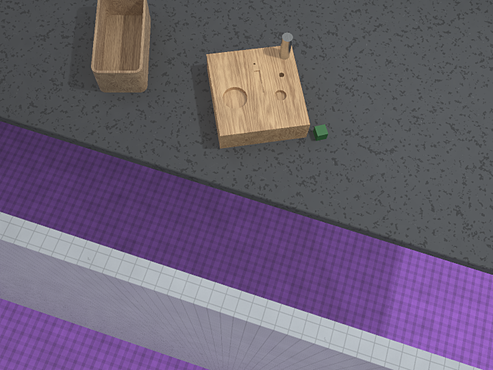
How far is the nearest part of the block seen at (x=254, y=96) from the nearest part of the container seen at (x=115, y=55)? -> 13.1 centimeters.
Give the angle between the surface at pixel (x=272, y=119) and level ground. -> 0 degrees.
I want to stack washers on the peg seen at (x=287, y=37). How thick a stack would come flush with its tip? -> 6.2 centimeters.
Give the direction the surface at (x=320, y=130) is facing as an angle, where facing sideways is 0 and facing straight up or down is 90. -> 89 degrees.
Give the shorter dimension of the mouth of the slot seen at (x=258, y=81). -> 1.2 centimeters.
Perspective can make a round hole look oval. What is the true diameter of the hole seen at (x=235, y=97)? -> 5.1 centimeters.
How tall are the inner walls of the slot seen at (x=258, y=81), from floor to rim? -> 0.3 centimeters.
